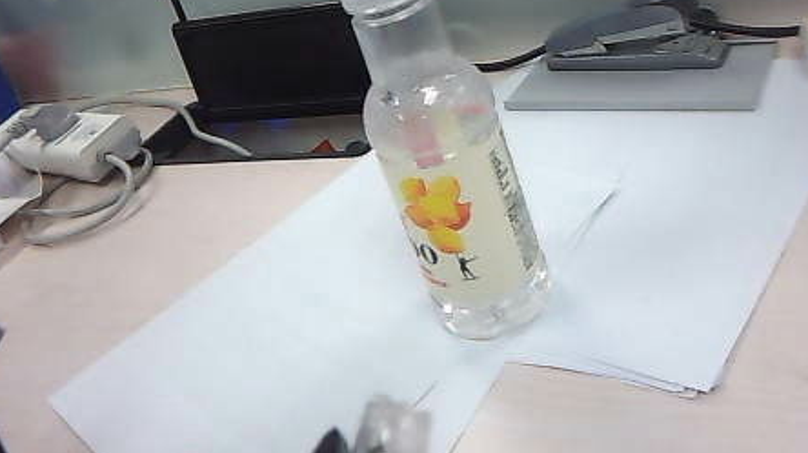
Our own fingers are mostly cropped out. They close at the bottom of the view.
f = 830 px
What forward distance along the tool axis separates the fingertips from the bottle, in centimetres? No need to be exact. ~26 centimetres
